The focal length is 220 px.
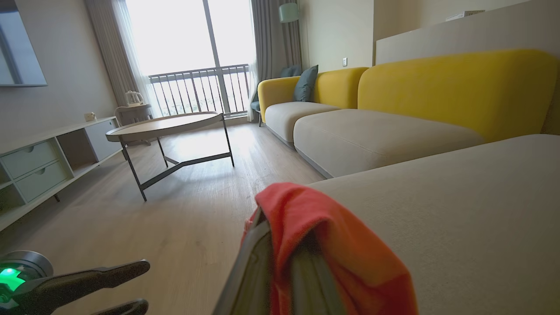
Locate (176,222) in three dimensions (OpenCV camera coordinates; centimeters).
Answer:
(-55.6, 35.2, 115.9)

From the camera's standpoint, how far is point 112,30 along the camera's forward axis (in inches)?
112.29

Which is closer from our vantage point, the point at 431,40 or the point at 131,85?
the point at 431,40

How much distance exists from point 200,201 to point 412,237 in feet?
4.03

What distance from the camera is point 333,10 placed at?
7.708ft

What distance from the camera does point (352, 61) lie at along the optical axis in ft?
7.26

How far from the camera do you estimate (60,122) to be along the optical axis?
2.00m

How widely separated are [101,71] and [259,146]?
2.54 meters

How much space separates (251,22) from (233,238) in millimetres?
3243

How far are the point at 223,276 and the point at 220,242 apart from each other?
0.20m

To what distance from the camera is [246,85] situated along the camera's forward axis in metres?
3.69

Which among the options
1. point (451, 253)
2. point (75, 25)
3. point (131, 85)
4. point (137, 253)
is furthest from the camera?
point (131, 85)

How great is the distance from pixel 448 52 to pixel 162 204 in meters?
1.95

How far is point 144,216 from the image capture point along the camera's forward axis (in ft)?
4.13

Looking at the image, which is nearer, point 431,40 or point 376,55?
point 431,40

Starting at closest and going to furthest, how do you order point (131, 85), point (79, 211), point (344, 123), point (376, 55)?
point (344, 123) → point (79, 211) → point (376, 55) → point (131, 85)

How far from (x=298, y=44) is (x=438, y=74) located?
2.77 metres

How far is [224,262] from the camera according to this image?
0.85 metres

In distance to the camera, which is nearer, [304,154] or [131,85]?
[304,154]

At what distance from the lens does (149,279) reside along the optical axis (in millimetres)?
817

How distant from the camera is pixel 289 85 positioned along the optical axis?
278.6 centimetres

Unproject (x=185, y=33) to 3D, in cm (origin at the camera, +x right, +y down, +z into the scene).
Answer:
(-141.3, -185.4, 320.9)

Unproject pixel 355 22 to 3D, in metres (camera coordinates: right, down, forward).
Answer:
(0.728, -1.274, 2.032)
